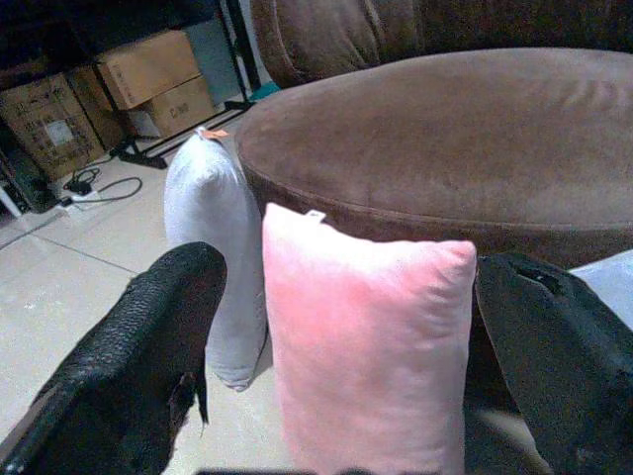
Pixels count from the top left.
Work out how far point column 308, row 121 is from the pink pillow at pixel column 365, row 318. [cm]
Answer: Approximately 30.7 cm.
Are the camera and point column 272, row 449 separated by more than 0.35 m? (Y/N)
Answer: Y
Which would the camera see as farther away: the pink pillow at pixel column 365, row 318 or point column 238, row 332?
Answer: Farther: point column 238, row 332
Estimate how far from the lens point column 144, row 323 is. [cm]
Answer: That's 6.4 cm.
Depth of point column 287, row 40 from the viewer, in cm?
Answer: The depth is 76.5 cm.
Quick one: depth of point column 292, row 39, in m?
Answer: I'd say 0.764 m.
